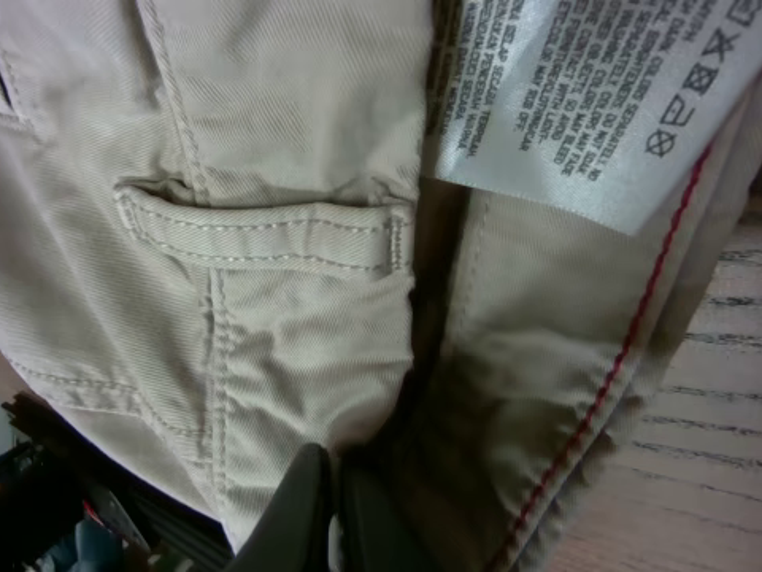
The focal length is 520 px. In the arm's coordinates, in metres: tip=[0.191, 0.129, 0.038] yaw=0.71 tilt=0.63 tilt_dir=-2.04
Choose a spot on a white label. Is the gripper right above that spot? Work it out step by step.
White label: pixel (586, 88)
Going straight down, the gripper lands at: (369, 425)
Offset right in the picture ≈ 0.017 m
Offset up in the picture ≈ 0.063 m
Picture right, in the arm's axes = (cos(yaw), sin(yaw)) = (cos(0.71), sin(0.71)) = (0.758, 0.652)
Picture up, in the arm's axes = (-sin(yaw), cos(yaw)) = (-0.652, 0.758)
Move = offset right × picture right + offset up × picture up = 0.017 × (0.758, 0.652) + 0.063 × (-0.652, 0.758) = (-0.028, 0.059) m
New position = tip + move = (0.191, 0.129) + (-0.028, 0.059) = (0.163, 0.188) m
Distance to move = √((-0.028)² + 0.059²) = 0.065 m
Lined up (within 0.02 m)? 0.065 ≥ 0.02, so no
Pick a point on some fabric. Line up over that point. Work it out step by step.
Fabric: pixel (124, 166)
Going straight down, the gripper lands at: (369, 425)
Offset right in the picture ≈ -0.078 m
Offset up in the picture ≈ 0.032 m
Picture right, in the arm's axes = (cos(yaw), sin(yaw)) = (cos(0.71), sin(0.71)) = (0.758, 0.652)
Picture up, in the arm's axes = (-sin(yaw), cos(yaw)) = (-0.652, 0.758)
Move = offset right × picture right + offset up × picture up = -0.078 × (0.758, 0.652) + 0.032 × (-0.652, 0.758) = (-0.080, -0.027) m
New position = tip + move = (0.191, 0.129) + (-0.080, -0.027) = (0.111, 0.102) m
Distance to move = √((-0.080)² + (-0.027)²) = 0.084 m
Lined up already (within 0.02 m)? 0.084 ≥ 0.02, so no
